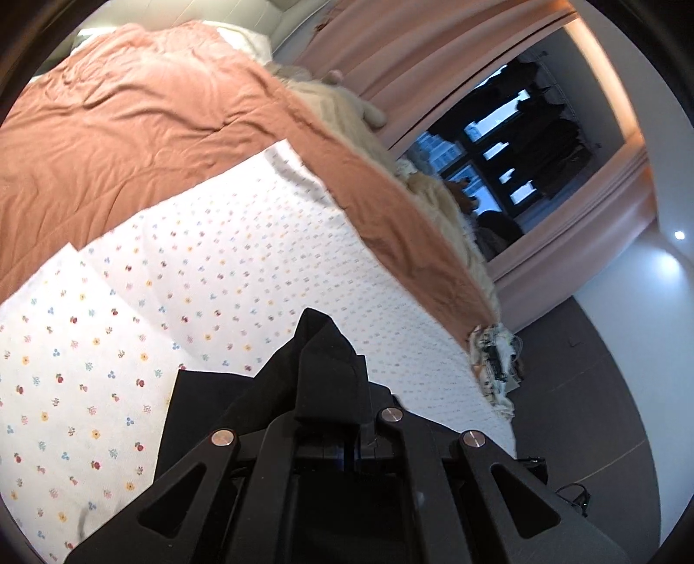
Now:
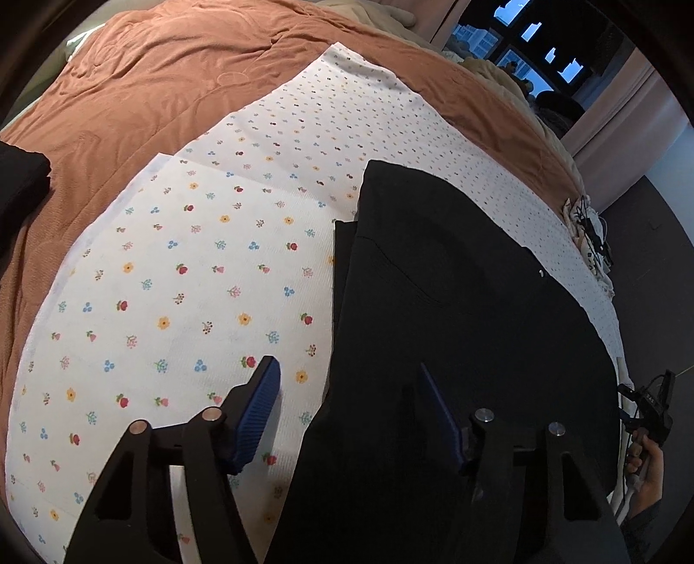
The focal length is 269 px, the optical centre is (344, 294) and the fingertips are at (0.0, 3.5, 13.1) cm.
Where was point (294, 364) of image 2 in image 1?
[125, 477]
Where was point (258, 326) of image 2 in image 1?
[104, 442]
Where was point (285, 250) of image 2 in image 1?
[134, 385]
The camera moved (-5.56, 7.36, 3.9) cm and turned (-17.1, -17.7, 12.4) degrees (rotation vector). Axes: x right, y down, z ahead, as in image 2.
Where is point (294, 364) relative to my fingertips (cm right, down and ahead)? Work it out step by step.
In image 1: (125, 477)
Lens distortion: too large to triangulate
Depth by eye ≈ 14.2 cm
Right of the camera ≈ -2.8 cm
Down from the camera ≈ 3.9 cm
From the fingertips = (right, down, depth) - fingertips = (-2.8, 3.9, 14.2) - (0.0, 3.5, 13.1) = (-2.8, 0.4, 1.1) cm
If I closed now, would that point be between the fingertips? maybe
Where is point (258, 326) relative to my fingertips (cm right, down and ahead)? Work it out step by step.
In image 1: (104, 442)
Lens distortion: too large to triangulate
Depth by eye ≈ 14.3 cm
Right of the camera ≈ -4.8 cm
Down from the camera ≈ 1.8 cm
From the fingertips = (right, down, depth) - fingertips = (-4.8, 1.8, 14.3) - (0.0, 3.5, 13.1) = (-4.8, -1.7, 1.2) cm
If I closed now, would that point be between the fingertips? no
